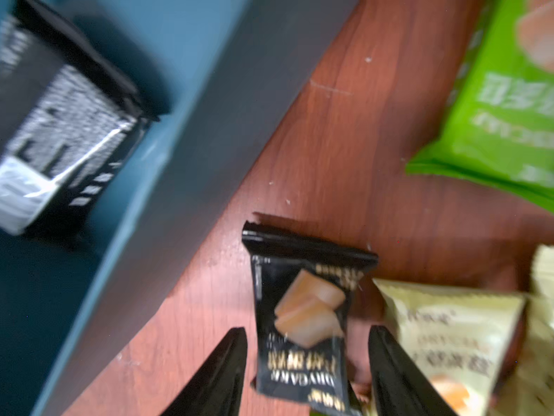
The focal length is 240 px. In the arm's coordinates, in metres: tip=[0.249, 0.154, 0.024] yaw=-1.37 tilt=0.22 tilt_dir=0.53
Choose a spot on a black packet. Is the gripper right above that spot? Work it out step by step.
Black packet: at (301, 321)
Where the gripper would land: (313, 343)
Offset right in the image ≈ -0.005 m
Offset up in the image ≈ 0.009 m
Image right, in the arm's axes = (cos(yaw), sin(yaw)) = (cos(-1.37), sin(-1.37)) = (0.199, -0.980)
Image up, in the arm's axes = (-sin(yaw), cos(yaw)) = (0.980, 0.199)
Move = offset right * image right + offset up * image up = -0.005 * (0.199, -0.980) + 0.009 * (0.980, 0.199) = (0.008, 0.007) m
Goal = tip + move = (0.249, 0.154) + (0.008, 0.007) = (0.257, 0.161) m
Distance to move = sqrt(0.008^2 + 0.007^2) = 0.011 m
Lined up (within 0.02 m)? 0.011 < 0.02, so yes
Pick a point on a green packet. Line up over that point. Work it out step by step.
Green packet: at (530, 120)
Where the gripper would land: (313, 343)
Offset right in the image ≈ 0.060 m
Offset up in the image ≈ 0.079 m
Image right, in the arm's axes = (cos(yaw), sin(yaw)) = (cos(-1.37), sin(-1.37)) = (0.199, -0.980)
Image up, in the arm's axes = (-sin(yaw), cos(yaw)) = (0.980, 0.199)
Move = offset right * image right + offset up * image up = 0.060 * (0.199, -0.980) + 0.079 * (0.980, 0.199) = (0.089, -0.043) m
Goal = tip + move = (0.249, 0.154) + (0.089, -0.043) = (0.338, 0.111) m
Distance to move = sqrt(0.089^2 + (-0.043)^2) = 0.099 m
Lined up before the move (within 0.02 m)? 0.099 >= 0.02, so no
